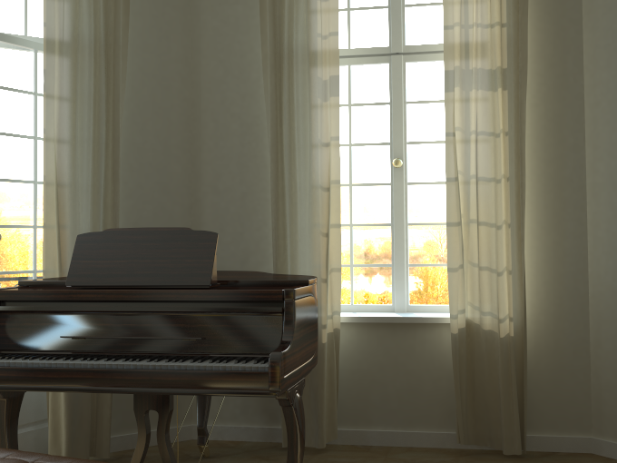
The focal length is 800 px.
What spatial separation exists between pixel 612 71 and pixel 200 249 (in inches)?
114

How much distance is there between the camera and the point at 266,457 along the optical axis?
5.17 meters

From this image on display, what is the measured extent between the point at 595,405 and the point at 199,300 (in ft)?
9.33

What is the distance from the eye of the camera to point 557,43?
204 inches

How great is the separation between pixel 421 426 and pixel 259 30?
2927 mm

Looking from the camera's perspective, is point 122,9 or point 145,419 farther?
point 122,9

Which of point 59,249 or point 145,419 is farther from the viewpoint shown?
point 59,249

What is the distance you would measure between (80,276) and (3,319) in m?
0.41

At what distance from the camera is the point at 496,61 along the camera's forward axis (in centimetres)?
510

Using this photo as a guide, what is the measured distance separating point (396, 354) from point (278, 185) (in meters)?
1.38

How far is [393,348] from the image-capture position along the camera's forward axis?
5.39 m

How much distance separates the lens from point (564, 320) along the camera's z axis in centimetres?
515

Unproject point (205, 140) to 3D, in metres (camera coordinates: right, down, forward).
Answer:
(-0.73, -0.64, 5.70)

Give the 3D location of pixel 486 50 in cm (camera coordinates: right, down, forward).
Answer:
(114, -116, 508)

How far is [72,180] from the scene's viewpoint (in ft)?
16.6

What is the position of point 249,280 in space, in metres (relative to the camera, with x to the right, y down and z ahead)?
(-0.28, 0.23, 3.87)

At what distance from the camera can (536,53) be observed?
5.20 meters

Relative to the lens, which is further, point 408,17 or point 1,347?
point 408,17

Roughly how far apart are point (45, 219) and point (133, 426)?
152 centimetres

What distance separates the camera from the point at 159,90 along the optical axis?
5603 millimetres

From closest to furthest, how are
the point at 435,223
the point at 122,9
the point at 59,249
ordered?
1. the point at 59,249
2. the point at 122,9
3. the point at 435,223

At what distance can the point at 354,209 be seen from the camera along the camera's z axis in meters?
5.78

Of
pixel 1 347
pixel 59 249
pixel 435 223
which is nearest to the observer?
pixel 1 347
